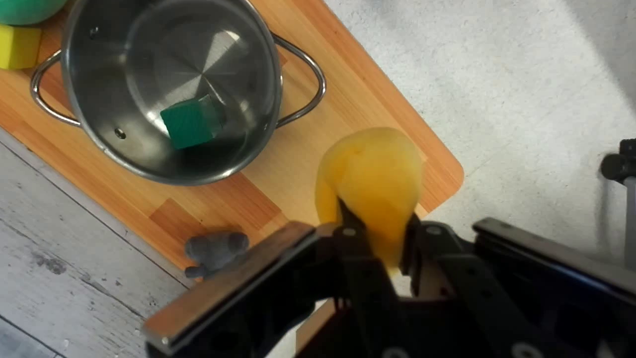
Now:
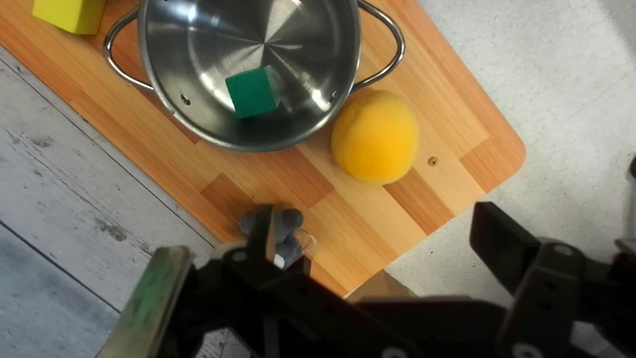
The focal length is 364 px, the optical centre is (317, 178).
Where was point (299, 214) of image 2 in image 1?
[244, 238]
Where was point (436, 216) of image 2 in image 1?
hidden
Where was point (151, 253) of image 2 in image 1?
[93, 283]
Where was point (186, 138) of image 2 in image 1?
hidden
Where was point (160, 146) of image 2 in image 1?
[106, 173]
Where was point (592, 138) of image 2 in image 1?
[563, 139]
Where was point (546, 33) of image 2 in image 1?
[515, 37]
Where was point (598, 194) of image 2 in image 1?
[571, 193]
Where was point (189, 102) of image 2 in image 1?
[124, 136]
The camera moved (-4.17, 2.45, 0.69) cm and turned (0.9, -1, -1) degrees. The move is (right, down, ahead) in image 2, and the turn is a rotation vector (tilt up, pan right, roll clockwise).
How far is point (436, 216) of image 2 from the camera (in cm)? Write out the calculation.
In image 1: hidden, so can't triangulate
Estimated depth ~ 33.2 cm
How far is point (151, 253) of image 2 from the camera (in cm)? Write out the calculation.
In image 1: (93, 283)
Lens distortion: small
Corrected for the turn = (93, 283) rotated by (-0.9, 1, 1) degrees = (99, 284)
Disparity in x = 99 - 151 = -52 px
Pixels from centre = 99 - 317 = -218 px
Depth = (focal length * move right - pixels from centre * move ahead) / disparity = (364 * (-4.17) - (-218) * 0.69) / (-52) = (-1517.88 - (-150.42)) / (-52) = -1367.46 / (-52) = 26.3 cm
